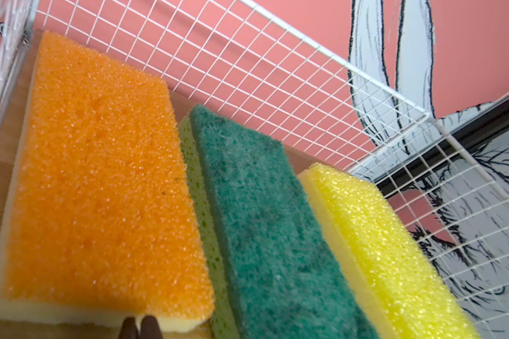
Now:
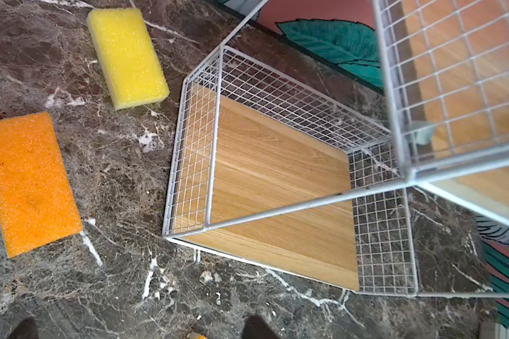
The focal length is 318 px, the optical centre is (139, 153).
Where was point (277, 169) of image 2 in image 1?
out of view
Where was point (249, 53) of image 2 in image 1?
hidden
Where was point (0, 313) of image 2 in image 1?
out of view
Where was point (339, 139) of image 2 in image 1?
hidden
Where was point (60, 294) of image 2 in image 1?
out of view
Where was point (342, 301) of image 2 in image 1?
out of view
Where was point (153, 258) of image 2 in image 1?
out of view
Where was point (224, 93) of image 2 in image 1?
hidden
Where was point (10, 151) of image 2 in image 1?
out of view
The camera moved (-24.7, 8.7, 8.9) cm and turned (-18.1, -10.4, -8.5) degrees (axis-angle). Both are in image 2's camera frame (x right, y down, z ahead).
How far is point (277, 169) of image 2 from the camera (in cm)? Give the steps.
Same point in image 1: out of view, so can't triangulate
Depth by eye ≈ 43.4 cm
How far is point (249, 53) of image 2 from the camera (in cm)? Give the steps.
Same point in image 1: hidden, so can't triangulate
Depth by eye ≈ 49.9 cm
